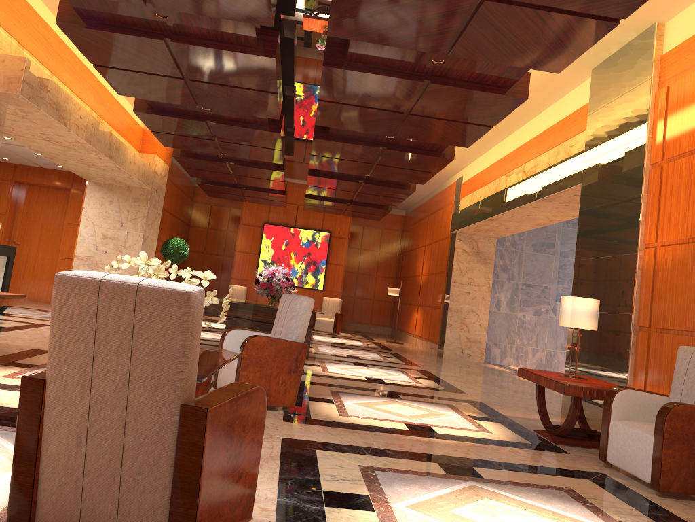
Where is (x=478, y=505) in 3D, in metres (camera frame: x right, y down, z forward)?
(0.69, 1.41, 3.17)

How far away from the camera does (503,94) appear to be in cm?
625

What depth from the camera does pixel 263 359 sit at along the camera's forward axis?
4.90m

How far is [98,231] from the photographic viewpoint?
12511 mm

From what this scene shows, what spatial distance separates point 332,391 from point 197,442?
4.49 meters

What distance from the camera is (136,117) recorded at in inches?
479

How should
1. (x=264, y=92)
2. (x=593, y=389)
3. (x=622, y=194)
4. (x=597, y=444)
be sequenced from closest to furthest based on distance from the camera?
1. (x=593, y=389)
2. (x=597, y=444)
3. (x=622, y=194)
4. (x=264, y=92)

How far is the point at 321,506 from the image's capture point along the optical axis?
2.84 m

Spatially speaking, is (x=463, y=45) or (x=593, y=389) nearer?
(x=593, y=389)

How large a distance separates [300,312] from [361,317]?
14747 millimetres

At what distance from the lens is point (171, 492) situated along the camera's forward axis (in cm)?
199

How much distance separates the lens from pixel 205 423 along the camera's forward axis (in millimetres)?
1964

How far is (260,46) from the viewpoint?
19.9 ft

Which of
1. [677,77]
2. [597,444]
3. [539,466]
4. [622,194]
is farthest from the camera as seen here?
[622,194]

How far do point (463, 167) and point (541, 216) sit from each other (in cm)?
364

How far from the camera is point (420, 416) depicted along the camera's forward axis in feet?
18.3

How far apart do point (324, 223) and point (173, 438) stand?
15.7 meters

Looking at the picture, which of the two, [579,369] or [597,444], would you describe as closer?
[597,444]

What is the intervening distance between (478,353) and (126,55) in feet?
31.0

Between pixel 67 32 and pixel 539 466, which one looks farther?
pixel 67 32

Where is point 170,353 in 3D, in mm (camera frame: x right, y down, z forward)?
(-587, 385, 1995)

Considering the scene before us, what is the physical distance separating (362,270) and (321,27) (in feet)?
43.3

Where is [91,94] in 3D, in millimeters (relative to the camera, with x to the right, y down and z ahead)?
(-4075, -2267, 9565)
